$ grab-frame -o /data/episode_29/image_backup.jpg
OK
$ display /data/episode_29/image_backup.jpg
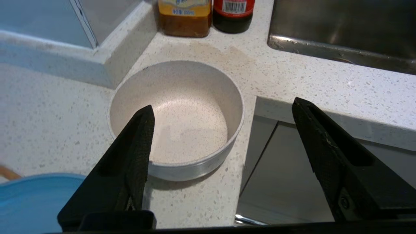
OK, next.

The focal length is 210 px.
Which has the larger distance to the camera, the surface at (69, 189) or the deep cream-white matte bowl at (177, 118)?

deep cream-white matte bowl at (177, 118)

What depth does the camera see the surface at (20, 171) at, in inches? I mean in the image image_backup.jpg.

7.6

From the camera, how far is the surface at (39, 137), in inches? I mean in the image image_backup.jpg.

8.5

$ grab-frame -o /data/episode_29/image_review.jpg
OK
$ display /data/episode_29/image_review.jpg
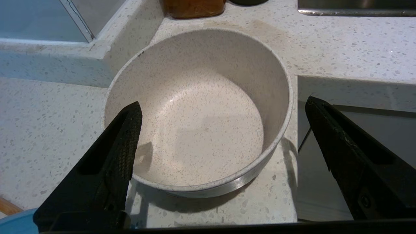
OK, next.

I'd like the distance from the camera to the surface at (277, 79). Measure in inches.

5.6

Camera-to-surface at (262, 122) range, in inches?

6.6

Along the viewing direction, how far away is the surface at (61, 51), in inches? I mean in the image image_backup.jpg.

9.3

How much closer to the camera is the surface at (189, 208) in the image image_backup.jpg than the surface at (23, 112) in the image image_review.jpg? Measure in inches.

1.6

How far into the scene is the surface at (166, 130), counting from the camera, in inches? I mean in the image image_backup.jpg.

8.7

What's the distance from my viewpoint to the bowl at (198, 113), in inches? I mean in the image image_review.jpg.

7.2

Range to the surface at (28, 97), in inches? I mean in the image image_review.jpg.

9.0

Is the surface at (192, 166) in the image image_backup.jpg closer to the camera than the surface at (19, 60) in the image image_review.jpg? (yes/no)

Yes.

